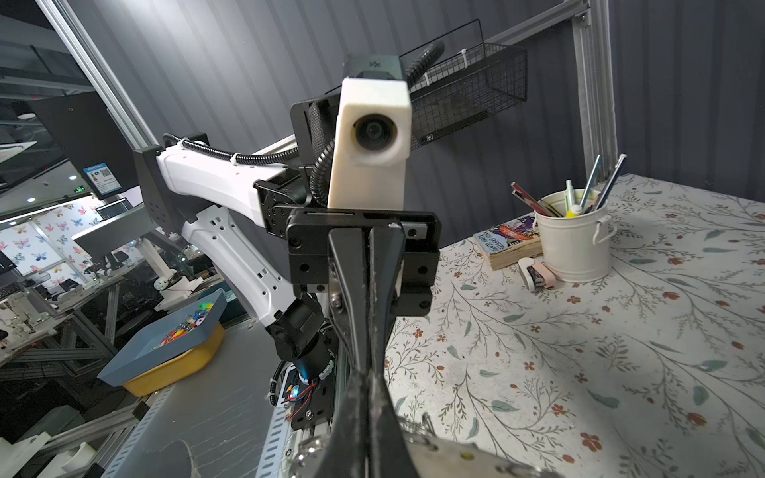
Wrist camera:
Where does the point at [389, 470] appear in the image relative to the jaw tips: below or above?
below

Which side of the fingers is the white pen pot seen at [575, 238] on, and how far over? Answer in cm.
31.8 to the right

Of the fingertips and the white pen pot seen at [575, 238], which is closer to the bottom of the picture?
the fingertips

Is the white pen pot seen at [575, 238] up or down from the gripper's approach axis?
down

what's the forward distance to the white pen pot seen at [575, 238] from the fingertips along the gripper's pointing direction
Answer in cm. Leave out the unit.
29.3

